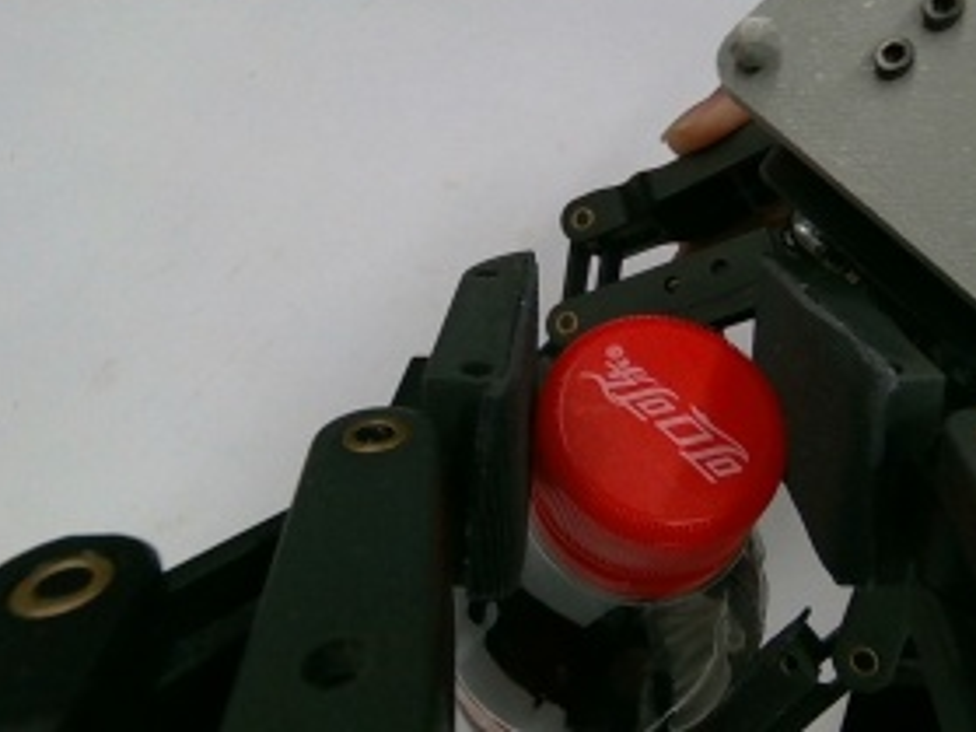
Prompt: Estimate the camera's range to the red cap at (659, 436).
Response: Estimated at 9.0 cm.

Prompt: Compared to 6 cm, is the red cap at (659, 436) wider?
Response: No

